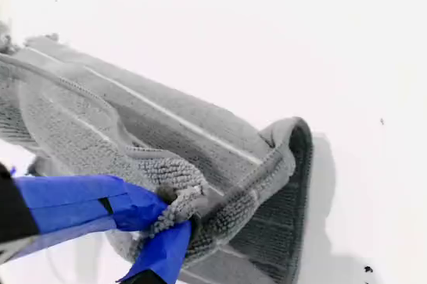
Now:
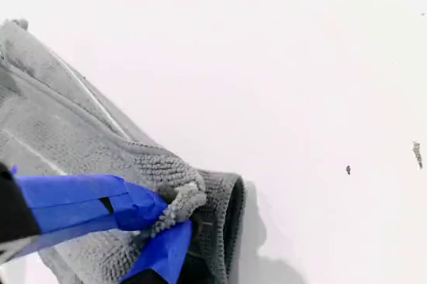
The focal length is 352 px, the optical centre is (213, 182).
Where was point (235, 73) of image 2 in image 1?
[305, 68]
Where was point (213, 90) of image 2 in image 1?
[285, 85]
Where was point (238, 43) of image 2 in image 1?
[306, 43]
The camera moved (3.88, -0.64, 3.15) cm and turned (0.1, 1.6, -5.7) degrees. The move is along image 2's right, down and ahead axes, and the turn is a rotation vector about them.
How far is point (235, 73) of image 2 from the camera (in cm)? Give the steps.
Same point in image 1: (305, 68)
Lens distortion: small
Corrected for the turn = (305, 68) rotated by (-0.1, -1.6, 5.7) degrees = (305, 79)
Disparity in x = 305 − 235 = 70 px
Pixels from centre = 305 − 213 = 92 px
Depth = (focal length × move right − pixels from centre × move ahead) / disparity = (352 × 3.88 − 92 × 3.15) / 70 = (1365.76 − 289.8) / 70 = 1075.96 / 70 = 15.4 cm
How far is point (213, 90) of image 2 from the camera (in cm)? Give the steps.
Same point in image 1: (285, 85)
Lens distortion: small
Corrected for the turn = (285, 85) rotated by (-0.1, -1.6, 5.7) degrees = (284, 93)
Disparity in x = 284 − 213 = 71 px
Pixels from centre = 284 − 213 = 71 px
Depth = (focal length × move right − pixels from centre × move ahead) / disparity = (352 × 3.88 − 71 × 3.15) / 71 = (1365.76 − 223.65) / 71 = 1142.11 / 71 = 16.1 cm
